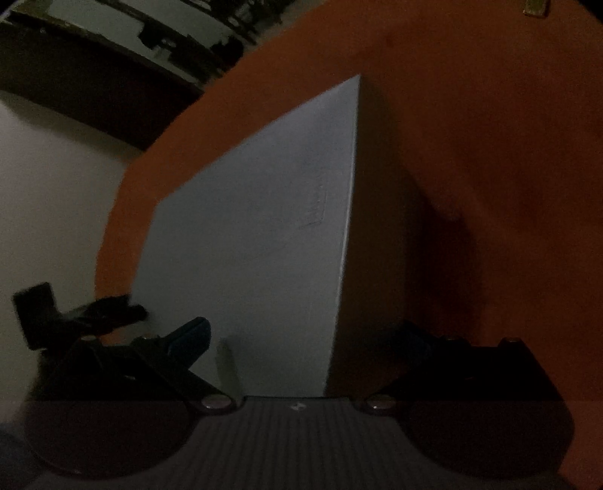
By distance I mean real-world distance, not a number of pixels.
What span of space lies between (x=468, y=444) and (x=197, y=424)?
0.181 ft

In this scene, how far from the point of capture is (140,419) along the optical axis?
1.78 inches

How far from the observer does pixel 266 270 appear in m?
0.13

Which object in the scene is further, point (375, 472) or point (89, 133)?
point (89, 133)

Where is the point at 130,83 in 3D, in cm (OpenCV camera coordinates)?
(-94.0, -93.8, 111.0)

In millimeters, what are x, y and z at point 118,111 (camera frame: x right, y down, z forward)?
(-1058, -829, 1204)

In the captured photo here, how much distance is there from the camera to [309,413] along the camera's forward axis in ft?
0.18

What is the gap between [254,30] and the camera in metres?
2.01

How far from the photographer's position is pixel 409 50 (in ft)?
0.65

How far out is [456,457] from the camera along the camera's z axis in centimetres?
3.7

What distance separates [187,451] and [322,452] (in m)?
0.03

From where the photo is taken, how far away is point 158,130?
139.3cm

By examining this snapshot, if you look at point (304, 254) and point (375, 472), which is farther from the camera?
point (304, 254)

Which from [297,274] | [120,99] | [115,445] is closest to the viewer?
[115,445]

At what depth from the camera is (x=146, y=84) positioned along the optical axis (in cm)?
117.0

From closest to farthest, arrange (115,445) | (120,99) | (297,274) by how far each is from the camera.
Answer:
(115,445)
(297,274)
(120,99)

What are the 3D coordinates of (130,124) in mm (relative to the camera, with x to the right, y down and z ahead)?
(-1021, -773, 1307)

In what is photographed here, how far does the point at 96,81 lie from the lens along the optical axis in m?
0.99

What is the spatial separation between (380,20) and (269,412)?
0.36 meters

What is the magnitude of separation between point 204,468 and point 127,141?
1947 mm

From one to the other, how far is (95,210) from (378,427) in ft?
6.03

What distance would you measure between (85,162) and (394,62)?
1.86 m
